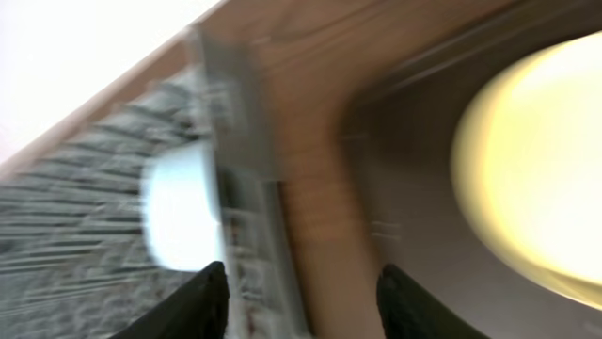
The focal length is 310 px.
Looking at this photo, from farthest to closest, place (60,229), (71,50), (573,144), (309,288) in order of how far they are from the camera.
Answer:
(60,229) → (71,50) → (309,288) → (573,144)

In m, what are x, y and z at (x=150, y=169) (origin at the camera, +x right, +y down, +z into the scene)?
(-0.118, 0.000, 0.235)

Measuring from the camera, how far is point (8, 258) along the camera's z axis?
47.6 centimetres

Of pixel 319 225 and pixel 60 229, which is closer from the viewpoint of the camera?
pixel 319 225

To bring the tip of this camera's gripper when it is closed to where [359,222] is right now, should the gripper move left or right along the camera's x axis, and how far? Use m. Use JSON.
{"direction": "right", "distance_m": 0.052}

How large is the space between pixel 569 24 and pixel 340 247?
250 mm

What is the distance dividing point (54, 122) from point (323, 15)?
50.6 cm

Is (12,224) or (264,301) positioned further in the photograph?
(12,224)

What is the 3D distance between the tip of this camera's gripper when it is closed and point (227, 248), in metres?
0.14

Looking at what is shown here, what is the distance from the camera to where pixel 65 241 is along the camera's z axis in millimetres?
445

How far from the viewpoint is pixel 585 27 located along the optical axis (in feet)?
0.74

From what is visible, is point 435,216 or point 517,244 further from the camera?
point 435,216

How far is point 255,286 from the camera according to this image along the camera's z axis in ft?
0.79

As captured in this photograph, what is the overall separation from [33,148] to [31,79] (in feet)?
0.64

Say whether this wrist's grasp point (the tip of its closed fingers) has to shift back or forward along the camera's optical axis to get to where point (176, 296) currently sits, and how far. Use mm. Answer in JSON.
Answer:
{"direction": "back", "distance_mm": 25}

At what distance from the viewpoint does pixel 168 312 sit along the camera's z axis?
2.46 inches

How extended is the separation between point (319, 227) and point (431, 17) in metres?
0.22

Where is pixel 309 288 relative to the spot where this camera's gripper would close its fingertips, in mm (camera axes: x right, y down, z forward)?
(7, 77, 191)

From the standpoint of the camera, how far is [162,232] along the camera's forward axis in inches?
8.81

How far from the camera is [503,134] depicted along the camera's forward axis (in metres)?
0.23

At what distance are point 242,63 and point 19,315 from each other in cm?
50.1

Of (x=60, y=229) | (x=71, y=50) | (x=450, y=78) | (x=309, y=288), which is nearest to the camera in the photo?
(x=450, y=78)

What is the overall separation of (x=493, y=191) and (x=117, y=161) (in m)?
0.43

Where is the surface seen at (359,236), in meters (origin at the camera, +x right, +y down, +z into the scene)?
(0.050, 0.059, 0.272)

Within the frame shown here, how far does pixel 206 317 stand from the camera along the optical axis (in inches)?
3.04

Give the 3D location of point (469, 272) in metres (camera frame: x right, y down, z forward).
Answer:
(0.127, 0.078, 0.231)

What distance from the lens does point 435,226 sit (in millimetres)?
247
